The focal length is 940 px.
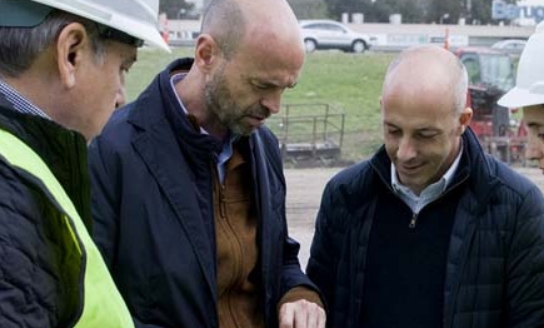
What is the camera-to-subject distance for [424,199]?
9.00ft

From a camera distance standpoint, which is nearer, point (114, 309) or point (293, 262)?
point (114, 309)

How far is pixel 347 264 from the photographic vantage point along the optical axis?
283 cm

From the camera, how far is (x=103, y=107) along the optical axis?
65.5 inches

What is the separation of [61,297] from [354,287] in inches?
60.7

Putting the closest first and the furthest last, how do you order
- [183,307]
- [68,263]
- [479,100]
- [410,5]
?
[68,263]
[183,307]
[479,100]
[410,5]

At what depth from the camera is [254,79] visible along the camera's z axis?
8.63 feet

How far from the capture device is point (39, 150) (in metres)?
1.46

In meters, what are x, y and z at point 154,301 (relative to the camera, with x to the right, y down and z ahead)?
(-0.30, 0.36, 2.46)

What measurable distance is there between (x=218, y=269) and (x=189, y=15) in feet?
164

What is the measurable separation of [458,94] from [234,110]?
65cm

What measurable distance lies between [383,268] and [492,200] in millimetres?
382

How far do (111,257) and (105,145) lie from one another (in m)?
0.30

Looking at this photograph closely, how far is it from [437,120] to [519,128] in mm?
13619

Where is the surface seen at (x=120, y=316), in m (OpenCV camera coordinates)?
(-0.25, 0.25, 1.54)

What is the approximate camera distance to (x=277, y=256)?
2.74 meters

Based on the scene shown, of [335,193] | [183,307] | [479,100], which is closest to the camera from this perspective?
[183,307]

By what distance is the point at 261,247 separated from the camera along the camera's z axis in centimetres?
265

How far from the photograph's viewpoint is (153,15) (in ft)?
5.74

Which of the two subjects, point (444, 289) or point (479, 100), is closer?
point (444, 289)

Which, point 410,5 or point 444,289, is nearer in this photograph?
point 444,289

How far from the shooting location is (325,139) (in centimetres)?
1749

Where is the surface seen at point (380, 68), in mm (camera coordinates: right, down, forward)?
(3271, -2877, 28184)
